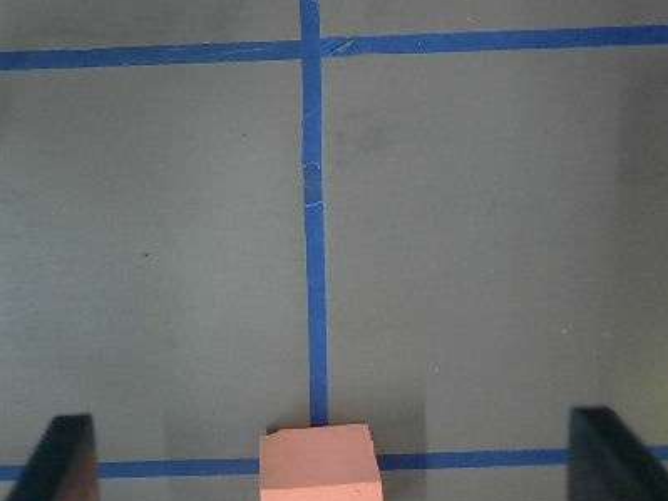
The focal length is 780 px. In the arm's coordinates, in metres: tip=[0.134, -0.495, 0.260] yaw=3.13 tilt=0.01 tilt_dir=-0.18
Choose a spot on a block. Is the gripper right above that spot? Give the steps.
Block: at (320, 478)
Where the gripper would land: (298, 201)
Gap right in the image ≈ 0.008 m
Gap up in the image ≈ -0.132 m
Image right, in the arm's axes = (cos(yaw), sin(yaw)) = (cos(3.13), sin(3.13)) = (-1.000, 0.012)
Image up, in the arm's axes = (-sin(yaw), cos(yaw)) = (-0.012, -1.000)
Move = gap right × image right + gap up × image up = 0.008 × (-1.000, 0.012) + (-0.132) × (-0.012, -1.000) = (-0.006, 0.132) m
Target = tip + move = (0.134, -0.495) + (-0.006, 0.132) = (0.128, -0.363) m
Distance to move = √((-0.006)² + 0.132²) = 0.132 m
Lined up (within 0.02 m)? 0.132 ≥ 0.02, so no
